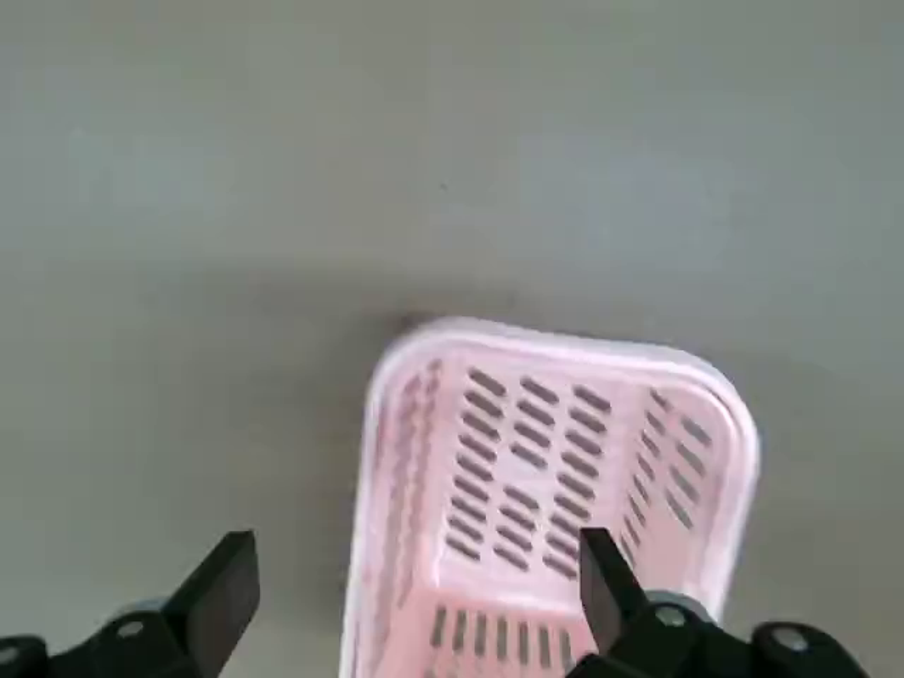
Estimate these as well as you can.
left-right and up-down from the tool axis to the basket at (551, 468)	right by 86 mm; down by 80 mm
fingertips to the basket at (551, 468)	300 mm
